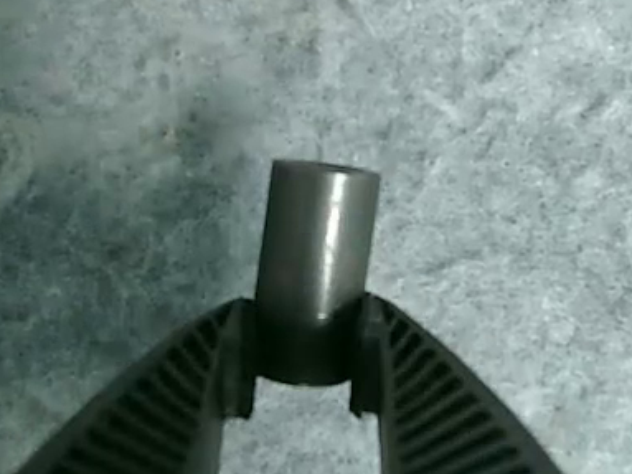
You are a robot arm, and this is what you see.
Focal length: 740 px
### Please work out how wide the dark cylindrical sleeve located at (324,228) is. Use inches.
approx. 0.7 inches

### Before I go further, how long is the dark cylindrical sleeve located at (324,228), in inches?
approx. 1.4 inches

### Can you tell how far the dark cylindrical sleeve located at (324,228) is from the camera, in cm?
approx. 12.1 centimeters

